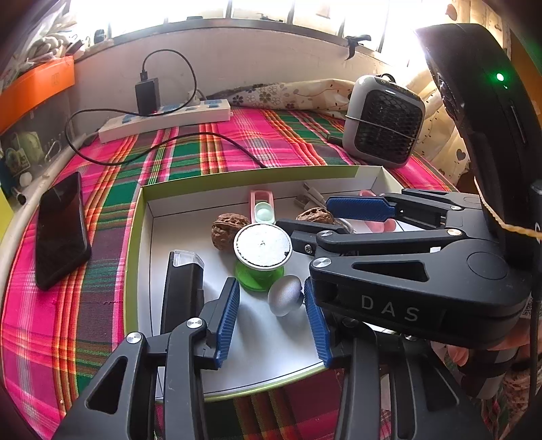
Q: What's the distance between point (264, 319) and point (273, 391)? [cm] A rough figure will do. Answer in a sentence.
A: The straight-line distance between point (264, 319) and point (273, 391) is 5 cm.
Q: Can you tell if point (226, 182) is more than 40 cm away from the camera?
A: nope
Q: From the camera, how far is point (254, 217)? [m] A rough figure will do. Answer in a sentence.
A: Relative to the camera, point (254, 217) sits at a depth of 0.15 m.
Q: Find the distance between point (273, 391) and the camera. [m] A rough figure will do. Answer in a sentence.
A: Point (273, 391) has a depth from the camera of 0.09 m.
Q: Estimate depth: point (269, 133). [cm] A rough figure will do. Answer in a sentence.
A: Point (269, 133) has a depth from the camera of 31 cm.
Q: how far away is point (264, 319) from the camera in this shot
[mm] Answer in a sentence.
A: Point (264, 319) lies at roughly 120 mm from the camera.
